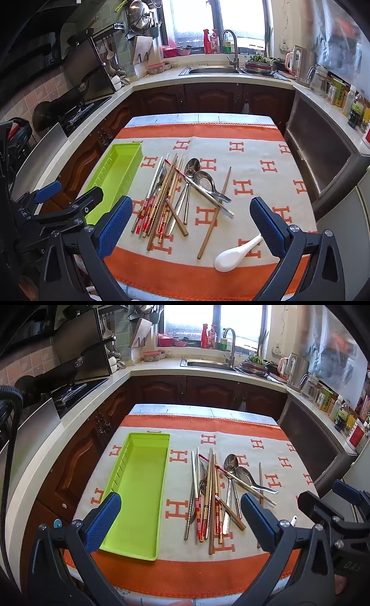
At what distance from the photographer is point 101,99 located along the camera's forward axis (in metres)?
0.708

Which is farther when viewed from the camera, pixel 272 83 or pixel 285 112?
pixel 285 112

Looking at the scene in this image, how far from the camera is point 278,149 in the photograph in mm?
402

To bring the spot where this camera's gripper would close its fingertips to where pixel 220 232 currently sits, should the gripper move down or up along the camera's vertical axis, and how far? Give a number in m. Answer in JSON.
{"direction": "down", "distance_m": 0.111}

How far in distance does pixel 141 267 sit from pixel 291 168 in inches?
17.95

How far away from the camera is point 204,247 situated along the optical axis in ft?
0.762

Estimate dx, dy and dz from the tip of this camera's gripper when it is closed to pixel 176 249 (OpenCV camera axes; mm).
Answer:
(-30, 140, 106)

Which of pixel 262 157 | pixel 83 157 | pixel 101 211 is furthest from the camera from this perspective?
pixel 83 157

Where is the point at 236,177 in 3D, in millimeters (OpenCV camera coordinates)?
(114, 49, 347)

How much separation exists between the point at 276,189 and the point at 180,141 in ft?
1.074

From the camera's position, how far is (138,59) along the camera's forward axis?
2.734ft

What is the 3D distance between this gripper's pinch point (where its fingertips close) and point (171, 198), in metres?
0.202

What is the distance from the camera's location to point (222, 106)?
869mm

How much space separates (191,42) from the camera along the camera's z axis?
1049 millimetres

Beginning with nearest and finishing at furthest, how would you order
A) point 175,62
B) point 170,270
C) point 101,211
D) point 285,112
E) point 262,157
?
point 170,270 < point 101,211 < point 262,157 < point 285,112 < point 175,62

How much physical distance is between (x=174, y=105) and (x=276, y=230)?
931 mm

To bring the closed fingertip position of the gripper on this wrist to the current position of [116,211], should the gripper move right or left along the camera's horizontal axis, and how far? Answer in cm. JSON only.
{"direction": "left", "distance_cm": 5.4}

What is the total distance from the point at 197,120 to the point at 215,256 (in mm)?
482

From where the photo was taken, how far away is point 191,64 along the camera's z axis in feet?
3.719

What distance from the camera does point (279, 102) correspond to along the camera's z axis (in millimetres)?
772

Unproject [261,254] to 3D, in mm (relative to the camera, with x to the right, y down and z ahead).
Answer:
(134, 185, 205)

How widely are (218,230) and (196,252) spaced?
0.204 feet

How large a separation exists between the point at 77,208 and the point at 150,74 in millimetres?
1239

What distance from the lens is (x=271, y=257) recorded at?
0.635 feet

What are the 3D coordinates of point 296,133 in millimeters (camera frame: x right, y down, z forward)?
(675, -157, 726)

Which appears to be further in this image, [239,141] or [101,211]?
[239,141]

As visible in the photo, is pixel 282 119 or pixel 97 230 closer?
pixel 97 230
